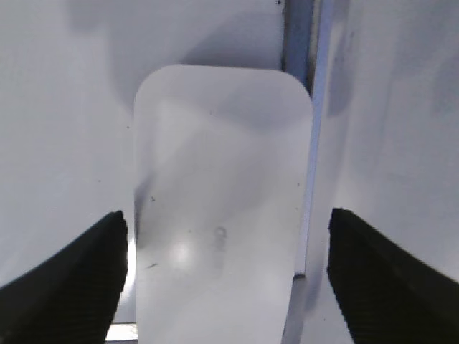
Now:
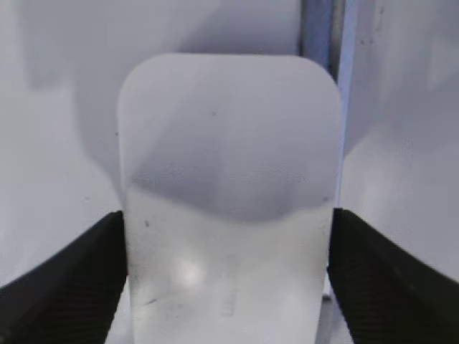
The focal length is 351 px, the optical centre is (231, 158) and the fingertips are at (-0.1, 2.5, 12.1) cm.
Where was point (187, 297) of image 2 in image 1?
[182, 262]
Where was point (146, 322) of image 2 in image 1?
[148, 283]
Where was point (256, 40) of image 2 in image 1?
[246, 55]
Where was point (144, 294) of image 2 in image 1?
[147, 259]
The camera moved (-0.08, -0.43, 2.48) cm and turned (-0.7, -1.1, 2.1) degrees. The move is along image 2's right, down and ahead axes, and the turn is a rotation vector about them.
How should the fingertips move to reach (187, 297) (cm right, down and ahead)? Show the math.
Match in image 1: (182, 262)
Lens distortion: small
Corrected for the turn = (182, 262) rotated by (0.7, 1.1, -2.1) degrees = (193, 259)
Parallax in y = 259 - 297 = -38 px
Pixels from centre = 259 - 158 = 101 px
Depth = (focal length * move down - pixels from centre * move ahead) / parallax = (351 * (-0.43) - 101 * 2.48) / (-38) = (-150.93 - 250.48) / (-38) = -401.41 / (-38) = 10.6 cm
Right of the camera = (x - centre x) * depth / focal length = (187 - 231) * 10.6 / 351 = -1.3 cm
Down from the camera = (y - centre y) * depth / focal length = (297 - 158) * 10.6 / 351 = 4.2 cm
Offset = (right, down, depth) - fingertips = (-1.3, 4.2, 10.6) - (-0.1, 2.5, 12.1) = (-1.2, 1.7, -1.5) cm
Would closing now pinch that exact spot? yes
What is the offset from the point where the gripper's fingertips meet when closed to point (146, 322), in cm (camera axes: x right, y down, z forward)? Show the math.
Match in image 1: (148, 283)
Lens distortion: small
Corrected for the turn = (148, 283) rotated by (0.7, 1.1, -2.1) degrees = (160, 280)
Parallax in y = 280 - 322 = -42 px
Pixels from centre = 280 - 158 = 122 px
Depth = (focal length * move down - pixels from centre * move ahead) / parallax = (351 * (-0.43) - 122 * 2.48) / (-42) = (-150.93 - 302.56) / (-42) = -453.49 / (-42) = 10.8 cm
Right of the camera = (x - centre x) * depth / focal length = (146 - 231) * 10.8 / 351 = -2.6 cm
Down from the camera = (y - centre y) * depth / focal length = (322 - 158) * 10.8 / 351 = 5.0 cm
Offset = (right, down, depth) - fingertips = (-2.6, 5.0, 10.8) - (-0.1, 2.5, 12.1) = (-2.5, 2.5, -1.3) cm
Would closing now pinch that exact spot? maybe
